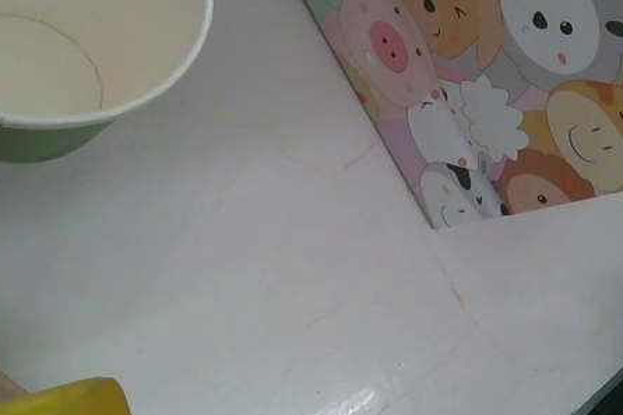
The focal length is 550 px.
<question>After spinning the image half a turn, is the open cup on the left-hand side?</question>
<answer>no</answer>
<question>Would lifting the open cup straight up in the picture leave it on the left side of the image?</question>
<answer>yes</answer>
<question>If the paper bag near [574, 34] were slid sideways to the nearer side edge of the photo, which edge would it reach, left or right?</question>
<answer>right</answer>
